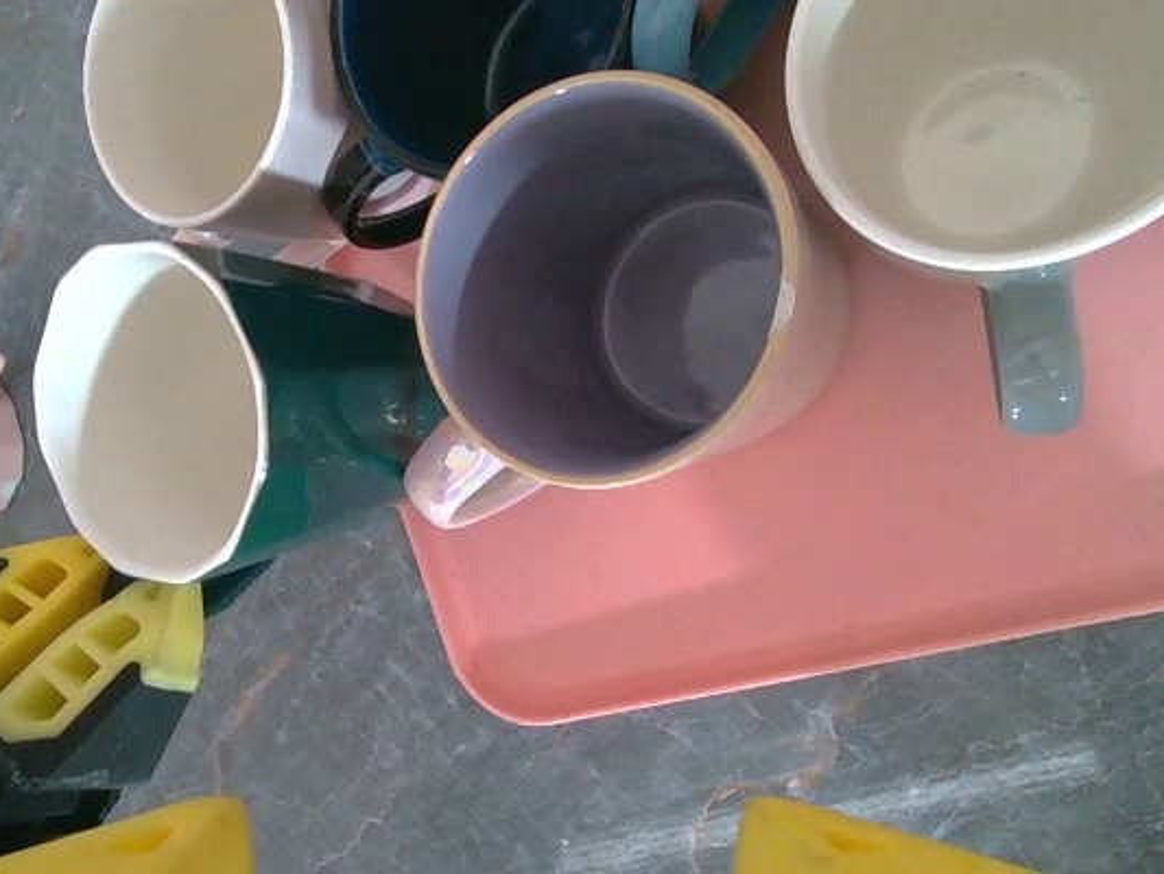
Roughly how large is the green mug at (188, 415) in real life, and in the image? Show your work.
Actual span ≈ 10.0 cm
Edge pixels: (35, 391), (410, 451)
Span in the image = √((410 − 35)² + (451 − 391)²) = 380 px
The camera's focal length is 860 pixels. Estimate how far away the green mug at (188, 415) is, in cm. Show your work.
Distance from the camera = focal length × actual span / span in the image = 860 × 10.0 / 380 = 22.6 cm
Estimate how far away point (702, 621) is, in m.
0.30
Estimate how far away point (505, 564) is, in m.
0.33
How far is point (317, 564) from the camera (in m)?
0.38
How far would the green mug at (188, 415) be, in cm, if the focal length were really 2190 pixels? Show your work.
Distance from the camera = focal length × actual span / span in the image = 2190 × 10.0 / 380 = 57.6 cm
